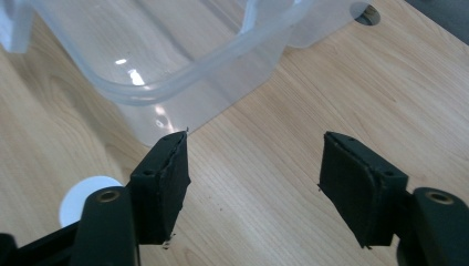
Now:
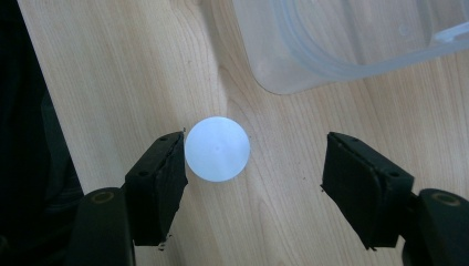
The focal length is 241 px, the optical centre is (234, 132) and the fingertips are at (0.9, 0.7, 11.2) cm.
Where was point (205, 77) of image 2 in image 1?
[94, 159]
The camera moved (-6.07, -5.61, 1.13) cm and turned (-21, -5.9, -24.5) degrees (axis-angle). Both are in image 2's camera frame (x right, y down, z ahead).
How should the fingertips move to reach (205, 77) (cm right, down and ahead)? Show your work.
Match in image 1: (94, 159)
Lens distortion: small
Corrected for the turn = (94, 159) rotated by (21, 5.9, 24.5) degrees = (137, 15)
Parallax in x = 137 - 205 = -68 px
Pixels from centre = 137 - 234 = -97 px
Depth = (focal length * move right - pixels from centre * move ahead) / parallax = (241 * (-6.07) - (-97) * 1.13) / (-68) = (-1462.87 - (-109.61)) / (-68) = -1353.26 / (-68) = 19.9 cm
Right of the camera = (x - centre x) * depth / focal length = (205 - 234) * 19.9 / 241 = -2.4 cm
Down from the camera = (y - centre y) * depth / focal length = (77 - 132) * 19.9 / 241 = -4.5 cm
Offset = (right, down, depth) - fingertips = (-2.4, -4.5, 19.9) - (0.9, 0.7, 11.2) = (-3.3, -5.2, 8.7) cm
Is that point where the fingertips would close? no
